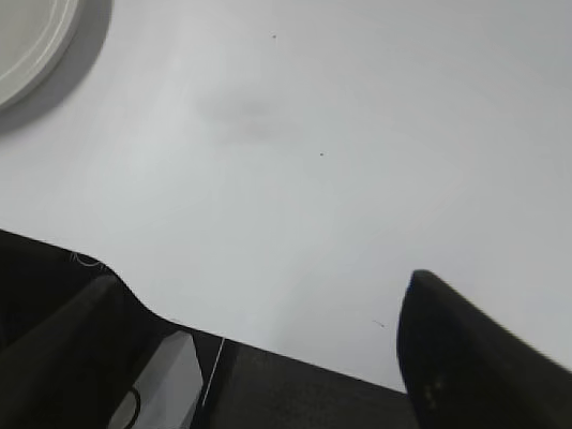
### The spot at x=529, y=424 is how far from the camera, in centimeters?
7.1 centimeters.

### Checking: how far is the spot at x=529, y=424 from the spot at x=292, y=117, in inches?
10.5 inches.

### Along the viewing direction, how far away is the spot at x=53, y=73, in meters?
0.317 meters.

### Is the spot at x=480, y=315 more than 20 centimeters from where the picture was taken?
No.

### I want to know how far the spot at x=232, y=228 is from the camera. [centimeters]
32.2 centimeters.

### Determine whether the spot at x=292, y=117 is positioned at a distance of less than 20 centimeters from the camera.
No.

